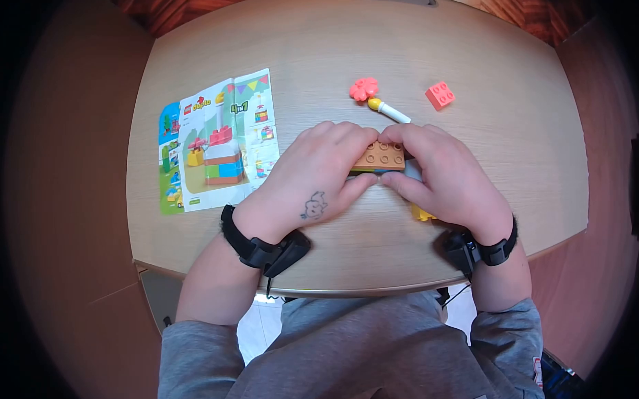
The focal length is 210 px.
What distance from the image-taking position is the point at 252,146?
0.278 metres

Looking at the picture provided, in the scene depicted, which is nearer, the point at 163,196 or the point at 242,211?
the point at 242,211

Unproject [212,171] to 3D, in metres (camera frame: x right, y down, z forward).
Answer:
(-0.162, -0.040, 0.288)

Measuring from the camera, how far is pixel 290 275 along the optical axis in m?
0.280

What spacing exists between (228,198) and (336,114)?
0.192 metres

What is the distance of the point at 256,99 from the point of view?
10.95 inches

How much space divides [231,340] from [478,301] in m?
0.371

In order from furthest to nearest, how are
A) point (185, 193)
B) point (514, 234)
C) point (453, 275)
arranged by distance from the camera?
point (185, 193), point (453, 275), point (514, 234)

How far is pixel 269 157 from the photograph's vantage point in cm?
27.8

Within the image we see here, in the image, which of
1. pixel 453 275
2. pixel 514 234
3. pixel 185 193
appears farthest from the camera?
pixel 185 193

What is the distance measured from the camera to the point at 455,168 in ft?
0.548

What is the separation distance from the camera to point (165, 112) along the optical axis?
291 mm

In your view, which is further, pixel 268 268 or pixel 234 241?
pixel 268 268

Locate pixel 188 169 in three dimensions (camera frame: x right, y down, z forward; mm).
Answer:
(-214, -46, 292)

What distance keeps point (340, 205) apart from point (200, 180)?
0.735 feet

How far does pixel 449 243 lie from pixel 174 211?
41.1cm

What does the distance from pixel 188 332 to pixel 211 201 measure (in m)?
0.196

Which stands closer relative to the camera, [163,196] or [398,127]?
[398,127]

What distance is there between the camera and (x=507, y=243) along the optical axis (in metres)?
0.161

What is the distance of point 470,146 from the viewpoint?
248 millimetres

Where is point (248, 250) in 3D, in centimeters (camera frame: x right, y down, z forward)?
(-7.2, 5.2, 20.2)

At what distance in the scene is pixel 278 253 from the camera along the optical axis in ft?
0.780

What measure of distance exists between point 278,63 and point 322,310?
41.4 centimetres
